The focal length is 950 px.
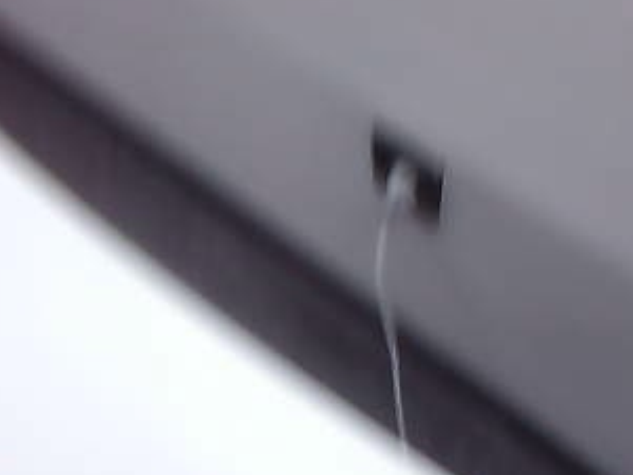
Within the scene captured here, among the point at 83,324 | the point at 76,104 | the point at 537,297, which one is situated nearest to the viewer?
the point at 83,324

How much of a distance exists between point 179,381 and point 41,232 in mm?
127

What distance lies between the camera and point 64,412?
1.518ft

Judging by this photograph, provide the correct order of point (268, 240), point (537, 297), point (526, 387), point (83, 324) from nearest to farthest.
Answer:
point (83, 324)
point (537, 297)
point (526, 387)
point (268, 240)

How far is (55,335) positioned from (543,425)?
72.6 centimetres

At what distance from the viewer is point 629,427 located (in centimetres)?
94.4

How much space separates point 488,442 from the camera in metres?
1.139

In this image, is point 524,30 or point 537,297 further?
point 537,297

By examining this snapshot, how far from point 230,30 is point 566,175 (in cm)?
43.1

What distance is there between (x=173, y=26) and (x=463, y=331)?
18.93 inches

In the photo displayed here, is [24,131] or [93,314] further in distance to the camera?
[24,131]

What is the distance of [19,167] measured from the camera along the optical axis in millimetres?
567

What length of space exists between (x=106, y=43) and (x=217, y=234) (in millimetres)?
303

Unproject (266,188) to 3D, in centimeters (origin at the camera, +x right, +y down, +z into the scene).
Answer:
(-6.3, -6.3, 122.8)

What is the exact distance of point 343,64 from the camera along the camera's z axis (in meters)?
0.901

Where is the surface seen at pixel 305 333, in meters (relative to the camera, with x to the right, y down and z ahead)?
(-0.014, 0.128, 1.291)

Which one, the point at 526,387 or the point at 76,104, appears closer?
the point at 526,387

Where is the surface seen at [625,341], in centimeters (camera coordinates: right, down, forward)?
(28.2, 9.6, 85.0)

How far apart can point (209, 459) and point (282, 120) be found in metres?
0.674

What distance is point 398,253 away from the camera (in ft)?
3.527

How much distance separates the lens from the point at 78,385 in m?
0.472

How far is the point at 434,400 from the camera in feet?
3.868

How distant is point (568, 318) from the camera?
35.41 inches
